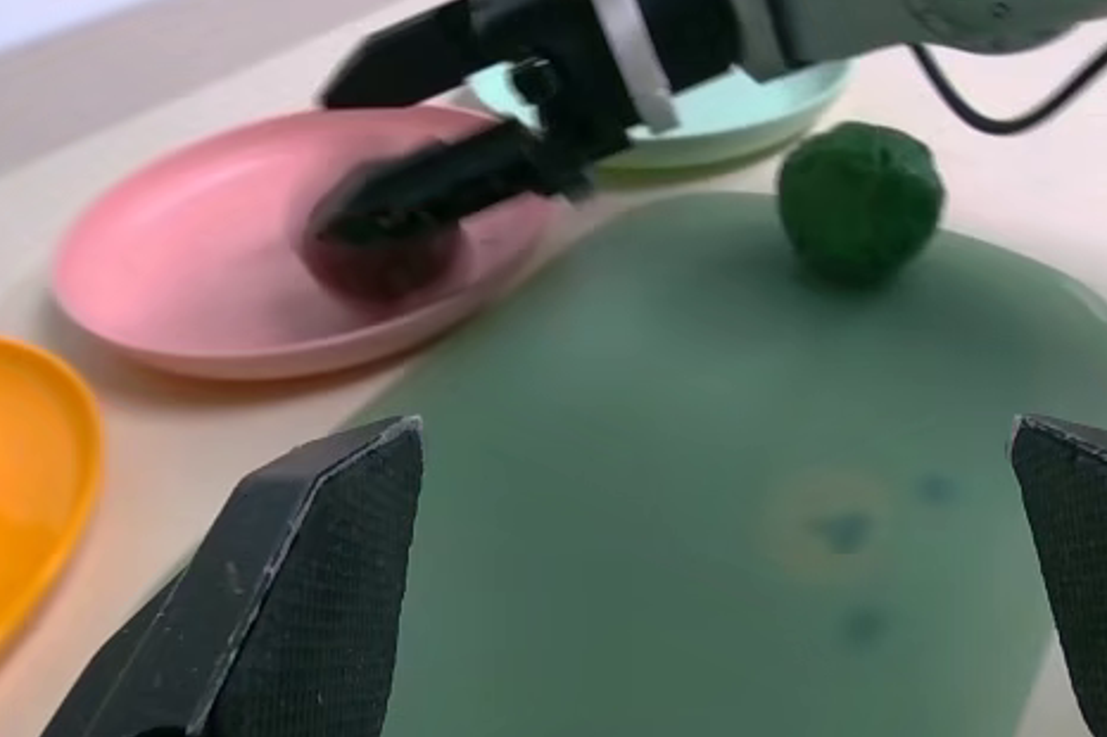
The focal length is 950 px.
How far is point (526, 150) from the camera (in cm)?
30.6
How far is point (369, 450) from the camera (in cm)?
8.5
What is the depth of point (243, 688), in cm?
6.1
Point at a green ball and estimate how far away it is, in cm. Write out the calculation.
Location: (861, 191)
Edge pixels: (785, 231), (937, 177)
Size in the image = sqrt((937 - 785)^2 + (231 - 177)^2) = 161 px
True size ≈ 5.5 cm
Distance = focal length * true size / size in the image = 950 * 5.5 / 161 = 32.5 cm
